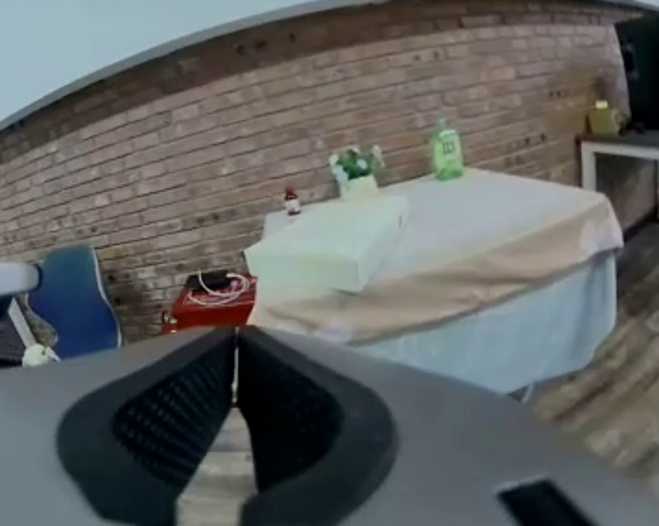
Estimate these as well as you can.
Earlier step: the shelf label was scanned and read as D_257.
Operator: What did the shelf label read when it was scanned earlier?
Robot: The shelf label read D_257.
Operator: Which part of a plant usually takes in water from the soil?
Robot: The roots usually take in water from the soil.
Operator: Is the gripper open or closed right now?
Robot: The gripper looks closed, with its fingertips together.
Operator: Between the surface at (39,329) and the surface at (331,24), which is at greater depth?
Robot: surface at (39,329)
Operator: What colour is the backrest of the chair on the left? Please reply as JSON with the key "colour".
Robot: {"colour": "blue"}
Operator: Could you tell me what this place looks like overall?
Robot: A table draped with cloths stands in front of a brick wall, with a pale box, a small potted plant and a couple of bottles on it. A red box with a white cable on top sits beside the table, and a chair is at the left. The floor on the right has a wood look.
